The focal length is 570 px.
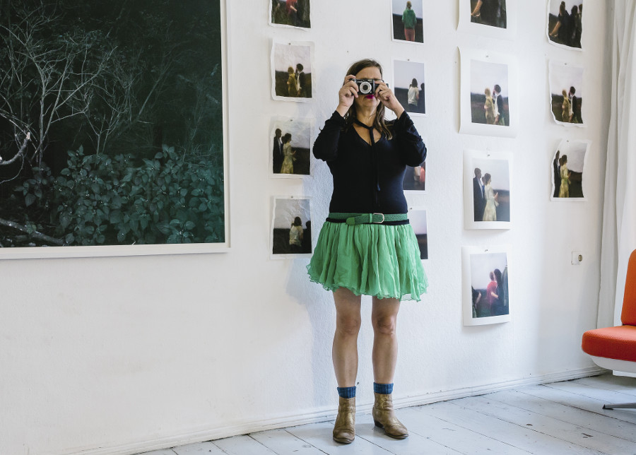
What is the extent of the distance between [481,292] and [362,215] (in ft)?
3.33

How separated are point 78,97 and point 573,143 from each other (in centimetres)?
266

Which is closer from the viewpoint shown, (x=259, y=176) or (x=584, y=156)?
(x=259, y=176)

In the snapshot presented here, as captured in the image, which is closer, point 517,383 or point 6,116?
point 6,116

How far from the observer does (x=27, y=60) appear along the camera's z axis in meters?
2.10

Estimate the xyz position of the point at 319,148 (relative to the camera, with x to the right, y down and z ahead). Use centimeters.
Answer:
(1, -33, 236)

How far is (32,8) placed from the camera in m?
2.10

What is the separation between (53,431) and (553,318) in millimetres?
2623

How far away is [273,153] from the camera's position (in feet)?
8.32

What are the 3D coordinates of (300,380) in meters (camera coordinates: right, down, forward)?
(-0.08, 0.69, 2.60)

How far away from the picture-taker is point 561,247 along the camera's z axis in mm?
3324

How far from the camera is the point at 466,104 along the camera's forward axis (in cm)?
297

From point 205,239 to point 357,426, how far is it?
106 cm

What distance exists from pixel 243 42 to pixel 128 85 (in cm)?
53

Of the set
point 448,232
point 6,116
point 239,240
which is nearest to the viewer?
point 6,116

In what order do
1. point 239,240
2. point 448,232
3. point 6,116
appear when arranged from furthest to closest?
point 448,232, point 239,240, point 6,116

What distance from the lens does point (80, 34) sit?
2.18 m

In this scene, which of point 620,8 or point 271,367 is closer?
point 271,367

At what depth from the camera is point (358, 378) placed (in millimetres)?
2719

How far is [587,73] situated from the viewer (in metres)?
3.39

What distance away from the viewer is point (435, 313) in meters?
2.92

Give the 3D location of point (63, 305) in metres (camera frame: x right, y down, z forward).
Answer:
(-0.96, 0.30, 2.17)

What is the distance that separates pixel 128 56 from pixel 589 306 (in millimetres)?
2873
